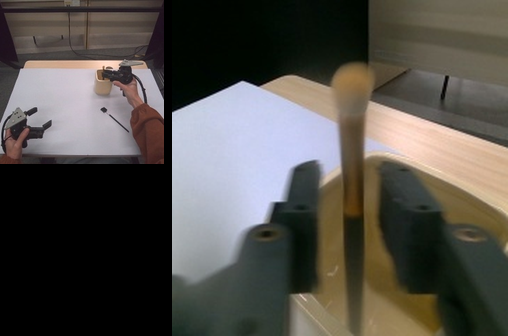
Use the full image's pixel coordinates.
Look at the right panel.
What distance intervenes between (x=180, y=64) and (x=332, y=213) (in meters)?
0.794

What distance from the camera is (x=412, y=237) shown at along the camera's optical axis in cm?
7.7

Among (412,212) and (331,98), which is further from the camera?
(331,98)

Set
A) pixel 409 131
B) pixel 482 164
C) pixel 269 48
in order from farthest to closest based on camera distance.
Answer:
pixel 269 48
pixel 409 131
pixel 482 164

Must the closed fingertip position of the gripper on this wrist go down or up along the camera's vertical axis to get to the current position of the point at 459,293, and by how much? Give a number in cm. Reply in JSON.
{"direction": "down", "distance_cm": 1.9}

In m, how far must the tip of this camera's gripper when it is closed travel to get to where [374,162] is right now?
0.036

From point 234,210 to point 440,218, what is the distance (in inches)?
9.89

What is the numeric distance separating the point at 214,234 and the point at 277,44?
2.687ft

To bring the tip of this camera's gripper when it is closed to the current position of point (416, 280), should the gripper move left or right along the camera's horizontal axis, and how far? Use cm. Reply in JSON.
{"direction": "right", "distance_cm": 1.7}

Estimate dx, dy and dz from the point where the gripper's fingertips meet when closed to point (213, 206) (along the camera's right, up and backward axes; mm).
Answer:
(-130, -33, -186)

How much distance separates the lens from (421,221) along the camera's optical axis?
0.248ft

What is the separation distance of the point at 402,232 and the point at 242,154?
318 millimetres

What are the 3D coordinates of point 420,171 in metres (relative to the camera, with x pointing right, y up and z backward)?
(0.035, -0.002, -0.136)

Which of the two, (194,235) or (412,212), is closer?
(412,212)

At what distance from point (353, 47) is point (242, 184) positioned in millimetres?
1018

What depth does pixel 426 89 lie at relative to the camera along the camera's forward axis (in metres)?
1.897

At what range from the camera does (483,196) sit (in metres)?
0.124

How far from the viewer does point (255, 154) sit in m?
0.362

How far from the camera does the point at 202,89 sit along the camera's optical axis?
829 mm

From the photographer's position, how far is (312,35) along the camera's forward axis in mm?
1034

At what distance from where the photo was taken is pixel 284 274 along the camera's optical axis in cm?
5.7

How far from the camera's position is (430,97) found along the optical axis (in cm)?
181.1

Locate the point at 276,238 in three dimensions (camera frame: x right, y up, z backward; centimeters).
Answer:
(-1.5, -1.6, -6.9)

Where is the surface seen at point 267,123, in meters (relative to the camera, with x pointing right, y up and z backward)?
(-0.100, 0.061, -0.417)

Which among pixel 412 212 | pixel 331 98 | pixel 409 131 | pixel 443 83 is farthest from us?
pixel 443 83

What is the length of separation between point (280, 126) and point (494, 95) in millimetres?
1654

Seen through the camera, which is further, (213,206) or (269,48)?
(269,48)
